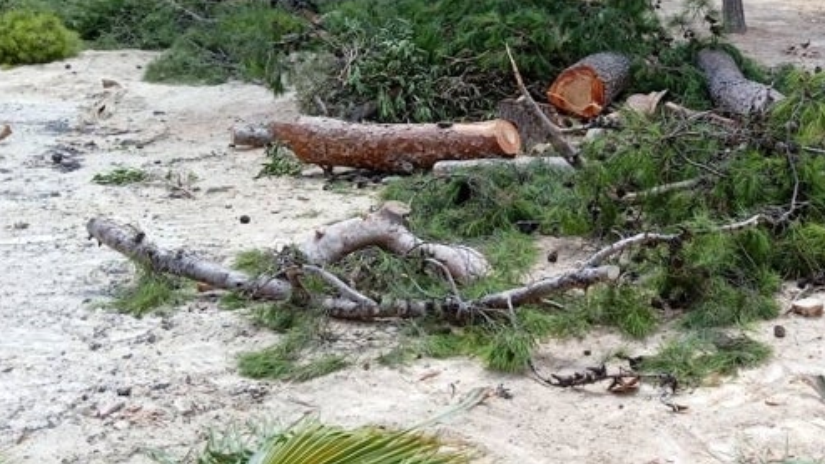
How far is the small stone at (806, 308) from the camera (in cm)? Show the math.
Edge pixels: (790, 307), (824, 308)
True span ≈ 14.9 cm
Span in pixels = √((824 - 790)² + (308 - 307)²) = 34 px
Focal length ≈ 1090 px
Distance = focal length × true span / span in pixels = 1090 × 14.9 / 34 = 477.7 cm
